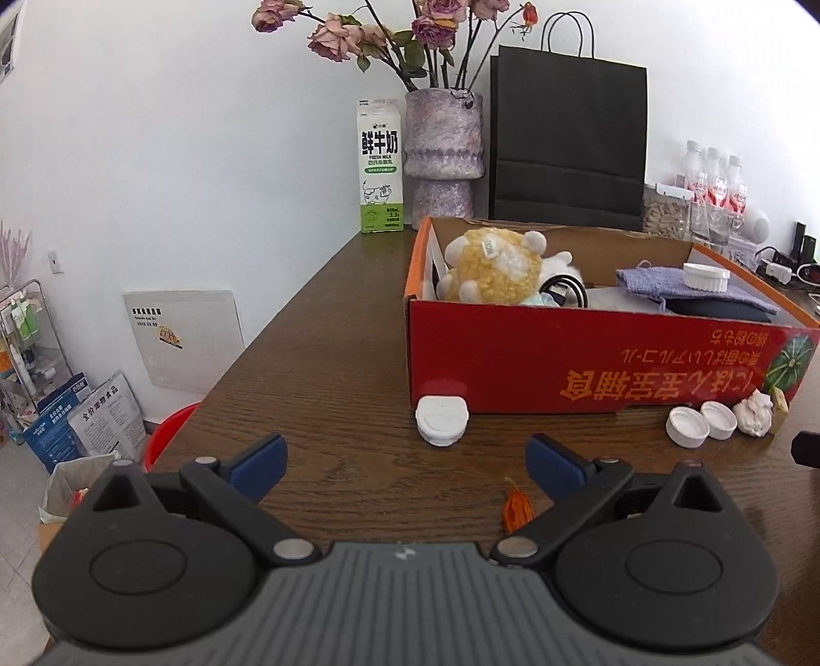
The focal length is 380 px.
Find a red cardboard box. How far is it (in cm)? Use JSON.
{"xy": [589, 359], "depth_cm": 19.1}
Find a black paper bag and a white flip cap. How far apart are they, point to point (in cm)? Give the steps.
Black paper bag: pixel (566, 133), depth ≈ 50.5 cm
White flip cap: pixel (442, 420), depth ≈ 20.1 cm
Offset across the image ≈ 44.0 cm
Depth offset = 50.5 − 20.1 = 30.4 cm
Straight-line distance = √(offset across the image² + depth offset²) = √(44.0² + 30.4²) = 53.5 cm
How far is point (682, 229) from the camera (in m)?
0.535
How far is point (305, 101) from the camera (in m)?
0.623
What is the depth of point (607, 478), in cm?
8.2
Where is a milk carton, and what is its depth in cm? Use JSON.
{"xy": [379, 166], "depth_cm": 58.5}
